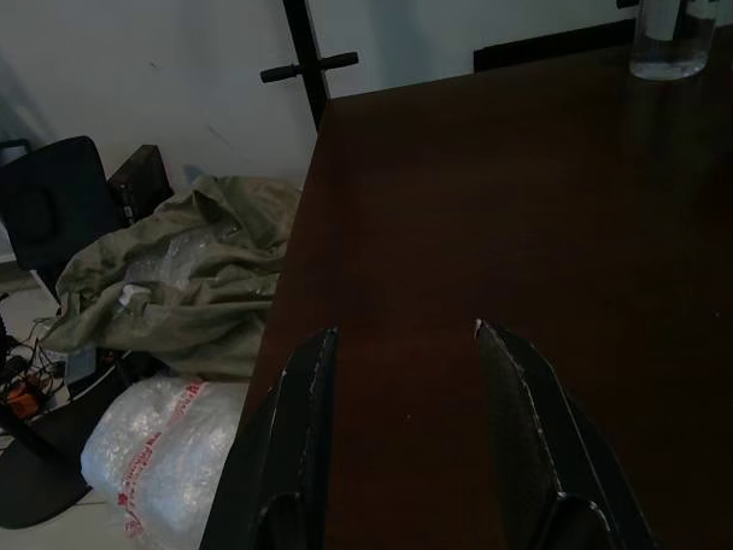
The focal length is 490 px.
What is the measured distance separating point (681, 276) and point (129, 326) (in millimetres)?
875

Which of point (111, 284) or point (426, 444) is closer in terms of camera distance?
point (426, 444)

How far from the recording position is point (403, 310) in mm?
349

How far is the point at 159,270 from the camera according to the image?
99.6 cm

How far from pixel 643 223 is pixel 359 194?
0.25 m

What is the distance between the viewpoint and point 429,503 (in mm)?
238

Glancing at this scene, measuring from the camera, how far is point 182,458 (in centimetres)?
80.2

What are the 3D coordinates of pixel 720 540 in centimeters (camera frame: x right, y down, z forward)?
(14.5, 10.9, 20.2)

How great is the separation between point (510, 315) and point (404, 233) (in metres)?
0.13

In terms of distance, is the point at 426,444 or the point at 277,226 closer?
the point at 426,444

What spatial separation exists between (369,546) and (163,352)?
80.7cm

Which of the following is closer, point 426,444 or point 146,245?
point 426,444

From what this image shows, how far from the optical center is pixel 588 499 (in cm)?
6.6

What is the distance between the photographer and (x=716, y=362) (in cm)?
26.6

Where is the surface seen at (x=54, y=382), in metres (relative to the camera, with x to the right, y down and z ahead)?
(-0.870, 0.302, 1.382)

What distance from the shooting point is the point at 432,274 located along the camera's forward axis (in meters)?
0.37

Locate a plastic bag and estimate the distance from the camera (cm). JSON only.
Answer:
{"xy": [160, 456], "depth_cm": 82.7}

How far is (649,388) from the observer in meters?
0.26
